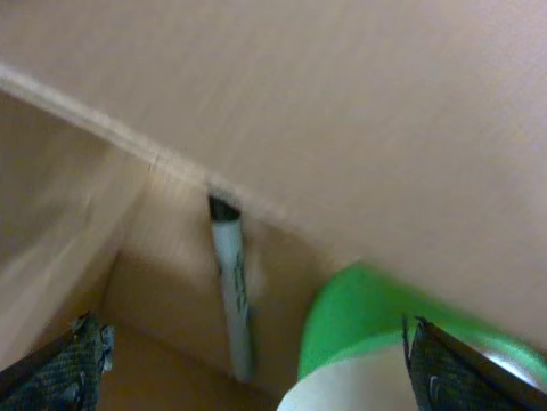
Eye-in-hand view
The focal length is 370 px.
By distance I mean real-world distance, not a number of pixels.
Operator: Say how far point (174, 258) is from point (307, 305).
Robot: Roughly 0.066 metres.
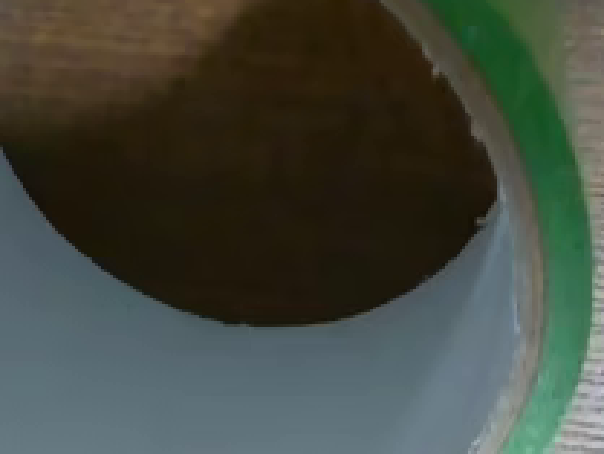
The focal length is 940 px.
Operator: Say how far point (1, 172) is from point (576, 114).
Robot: Roughly 0.084 metres.
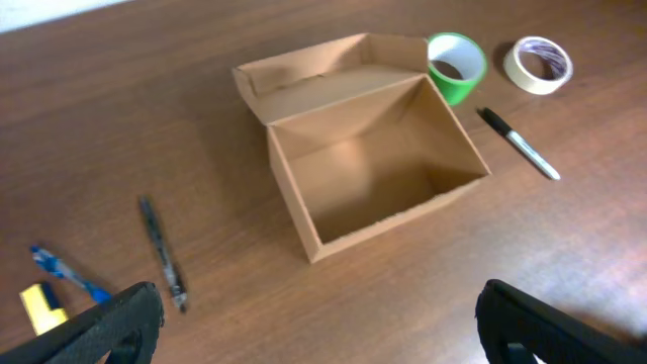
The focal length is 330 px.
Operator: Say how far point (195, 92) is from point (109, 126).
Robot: Roughly 0.116 metres.
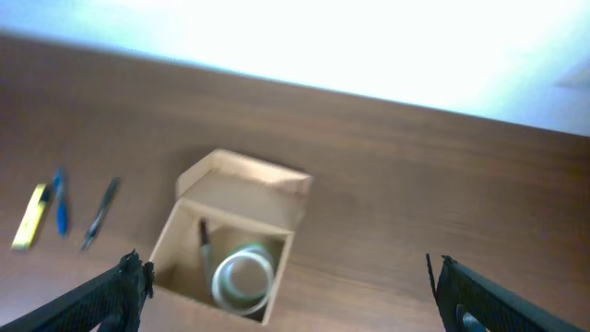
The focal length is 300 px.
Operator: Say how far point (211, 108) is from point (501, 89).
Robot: Roughly 0.613 metres.
